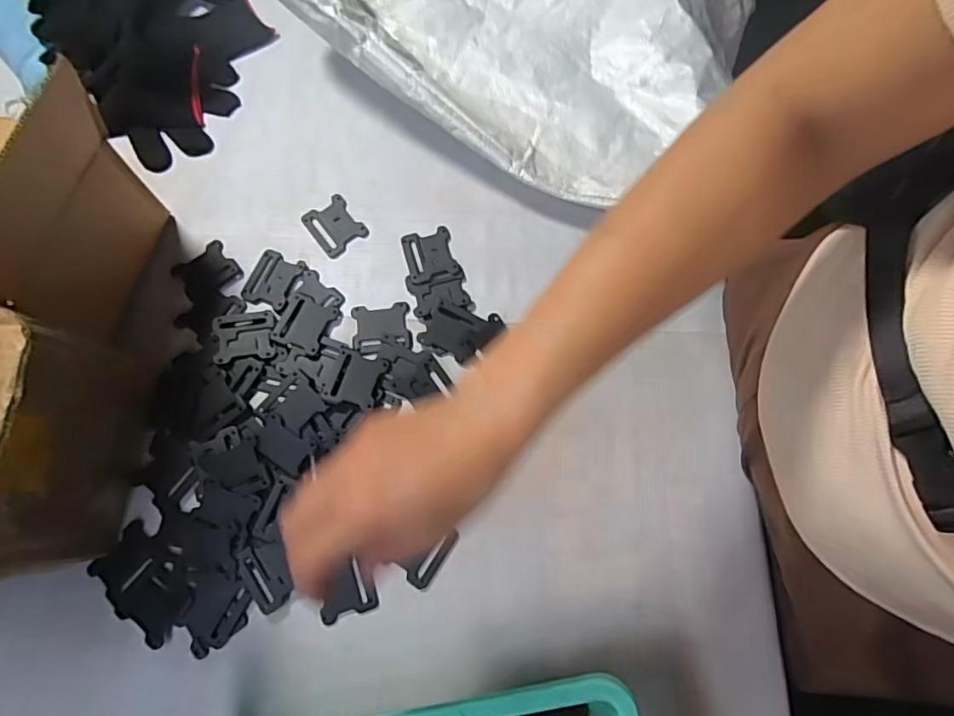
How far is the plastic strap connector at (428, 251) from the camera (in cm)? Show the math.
Endpoints: (406, 278), (462, 269)
Physical size ≈ 5.1 cm
Size in the image = √((462 - 406)² + (278 - 269)²) = 57 px
Focal length ≈ 550 px
Distance = focal length · physical size / size in the image = 550 · 5.1 / 57 = 49.2 cm
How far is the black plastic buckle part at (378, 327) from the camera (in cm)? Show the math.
Endpoints: (352, 339), (412, 340)
Physical size ≈ 5.2 cm
Size in the image = √((412 - 352)² + (340 - 339)²) = 60 px
Distance = focal length · physical size / size in the image = 550 · 5.2 / 60 = 47.7 cm
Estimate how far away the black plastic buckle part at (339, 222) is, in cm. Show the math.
Endpoints: (309, 210), (342, 254)
Physical size ≈ 5.0 cm
Size in the image = √((342 - 309)² + (254 - 210)²) = 55 px
Distance = focal length · physical size / size in the image = 550 · 5.0 / 55 = 50.0 cm
